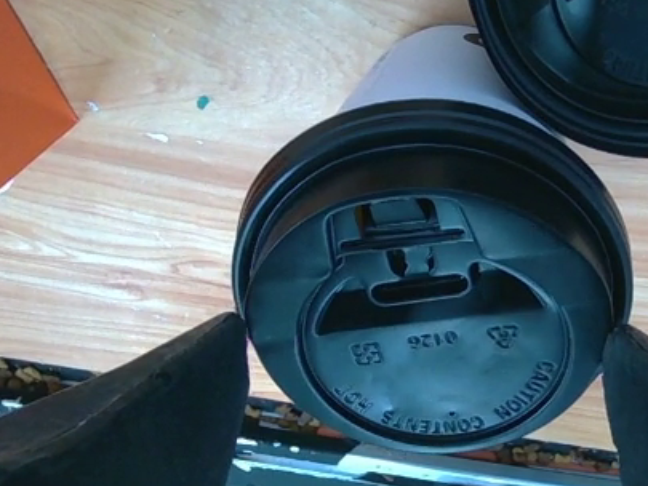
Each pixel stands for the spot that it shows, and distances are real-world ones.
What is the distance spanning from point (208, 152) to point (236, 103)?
25 mm

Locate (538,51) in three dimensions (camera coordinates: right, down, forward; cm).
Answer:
(5.1, -4.6, 15.7)

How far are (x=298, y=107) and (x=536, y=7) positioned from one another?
0.120m

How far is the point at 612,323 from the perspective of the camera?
0.131 m

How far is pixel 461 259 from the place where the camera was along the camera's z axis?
0.133 metres

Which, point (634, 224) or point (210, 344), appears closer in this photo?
point (210, 344)

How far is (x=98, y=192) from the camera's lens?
0.302 m

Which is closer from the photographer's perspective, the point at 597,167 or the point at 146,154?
the point at 597,167

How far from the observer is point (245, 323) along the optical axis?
0.496ft

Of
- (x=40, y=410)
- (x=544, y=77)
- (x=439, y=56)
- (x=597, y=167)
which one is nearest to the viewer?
(x=40, y=410)

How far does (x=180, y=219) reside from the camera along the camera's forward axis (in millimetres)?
300

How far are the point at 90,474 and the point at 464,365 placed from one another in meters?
0.078

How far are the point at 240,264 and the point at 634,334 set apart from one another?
3.23 inches

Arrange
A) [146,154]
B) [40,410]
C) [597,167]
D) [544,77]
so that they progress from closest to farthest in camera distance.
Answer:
[40,410] → [544,77] → [597,167] → [146,154]

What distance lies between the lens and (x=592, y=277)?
128 mm

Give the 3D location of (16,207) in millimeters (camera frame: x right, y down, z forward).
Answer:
(-127, -15, 317)

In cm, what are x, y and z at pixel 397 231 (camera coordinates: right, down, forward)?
(1.5, -0.2, 13.4)

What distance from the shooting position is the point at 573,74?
0.159 m

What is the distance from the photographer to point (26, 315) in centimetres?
35.5

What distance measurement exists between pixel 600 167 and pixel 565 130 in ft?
0.303

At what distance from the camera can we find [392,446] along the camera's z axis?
0.518 ft

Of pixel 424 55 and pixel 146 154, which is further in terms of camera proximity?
pixel 146 154

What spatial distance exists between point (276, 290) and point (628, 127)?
0.093 meters
